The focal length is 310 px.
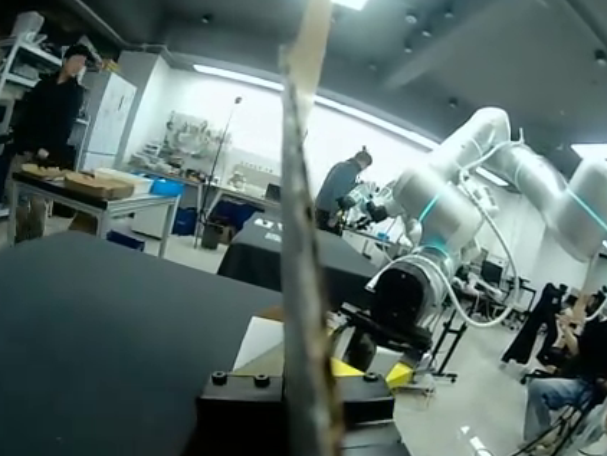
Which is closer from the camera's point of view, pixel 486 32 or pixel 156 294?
pixel 156 294

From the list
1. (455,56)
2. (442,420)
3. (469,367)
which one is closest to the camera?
(442,420)

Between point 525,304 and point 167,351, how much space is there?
6.065m

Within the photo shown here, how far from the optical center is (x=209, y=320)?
1.624ft

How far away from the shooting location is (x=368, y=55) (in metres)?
3.794

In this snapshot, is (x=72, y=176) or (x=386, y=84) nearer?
(x=72, y=176)

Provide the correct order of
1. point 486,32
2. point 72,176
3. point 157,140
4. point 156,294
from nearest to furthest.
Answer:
point 156,294
point 72,176
point 486,32
point 157,140

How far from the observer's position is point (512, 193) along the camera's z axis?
450.3 cm

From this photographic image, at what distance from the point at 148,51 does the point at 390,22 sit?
335.0 centimetres

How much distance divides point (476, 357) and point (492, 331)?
1.441 m

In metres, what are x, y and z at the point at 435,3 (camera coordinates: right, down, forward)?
(1.318, -2.239, 2.178)

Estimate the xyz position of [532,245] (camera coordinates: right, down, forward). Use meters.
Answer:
(4.240, 0.265, 4.411)

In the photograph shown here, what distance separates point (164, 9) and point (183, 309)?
4744 millimetres

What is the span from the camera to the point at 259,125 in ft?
15.054

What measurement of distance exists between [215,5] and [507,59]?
3.701m

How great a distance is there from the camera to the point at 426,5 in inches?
88.88

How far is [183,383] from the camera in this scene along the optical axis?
1.022 ft

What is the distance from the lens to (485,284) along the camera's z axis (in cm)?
182.6

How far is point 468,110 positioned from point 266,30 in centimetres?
340.8

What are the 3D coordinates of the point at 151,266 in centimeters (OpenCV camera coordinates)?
(-34.9, 8.7, 63.2)

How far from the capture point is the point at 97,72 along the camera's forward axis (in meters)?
2.703

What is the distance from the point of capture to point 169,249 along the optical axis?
10.500ft

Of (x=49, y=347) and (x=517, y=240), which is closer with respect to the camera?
(x=49, y=347)
